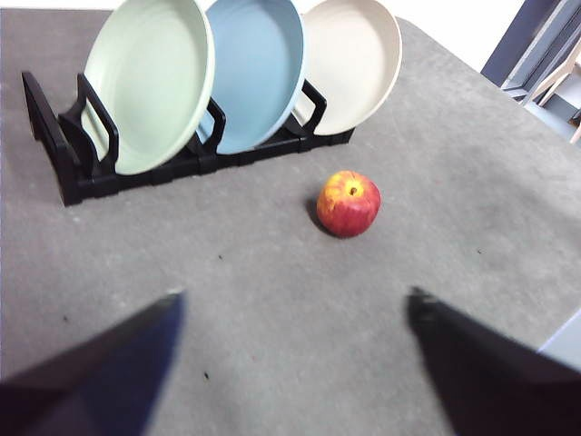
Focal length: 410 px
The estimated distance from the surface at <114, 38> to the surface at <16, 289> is 29 cm.
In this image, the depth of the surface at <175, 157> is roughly 49 cm.
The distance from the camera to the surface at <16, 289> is 35 cm.
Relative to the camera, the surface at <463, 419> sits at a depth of 10 cm.
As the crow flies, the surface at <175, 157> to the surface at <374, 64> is 31 cm.
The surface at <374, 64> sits 59 cm from the camera.
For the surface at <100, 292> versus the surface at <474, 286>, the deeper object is the surface at <474, 286>.
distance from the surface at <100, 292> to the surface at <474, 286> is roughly 42 cm
